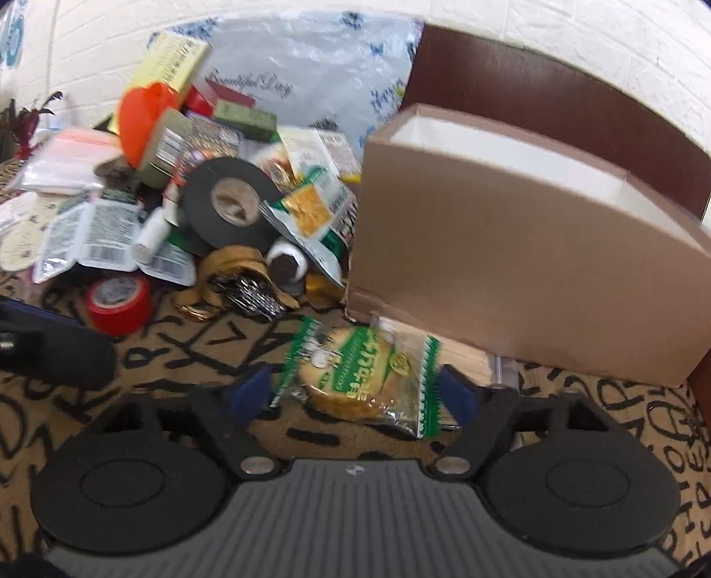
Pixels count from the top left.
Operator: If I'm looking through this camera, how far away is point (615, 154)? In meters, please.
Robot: 0.302 m.
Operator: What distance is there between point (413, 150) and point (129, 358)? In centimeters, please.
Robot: 18.3 cm.
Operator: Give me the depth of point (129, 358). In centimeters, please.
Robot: 15.0 cm.
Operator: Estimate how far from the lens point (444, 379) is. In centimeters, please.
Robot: 11.8 cm.
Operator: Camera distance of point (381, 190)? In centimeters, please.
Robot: 15.7 cm.
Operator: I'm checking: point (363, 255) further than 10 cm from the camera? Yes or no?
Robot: Yes.
